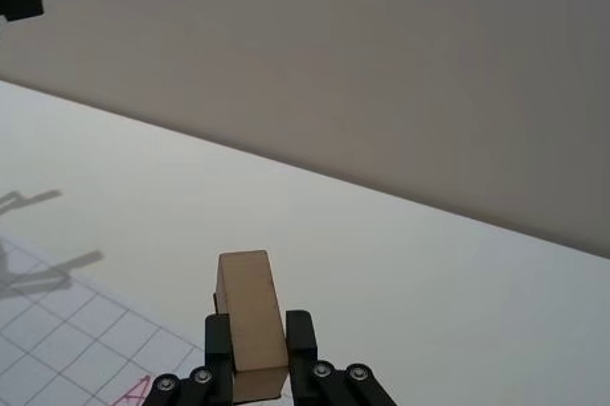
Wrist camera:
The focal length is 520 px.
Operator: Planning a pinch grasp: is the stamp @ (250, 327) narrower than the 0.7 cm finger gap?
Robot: nope
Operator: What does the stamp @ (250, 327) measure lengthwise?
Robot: around 4.9 cm
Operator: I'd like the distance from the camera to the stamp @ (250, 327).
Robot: around 16.6 cm
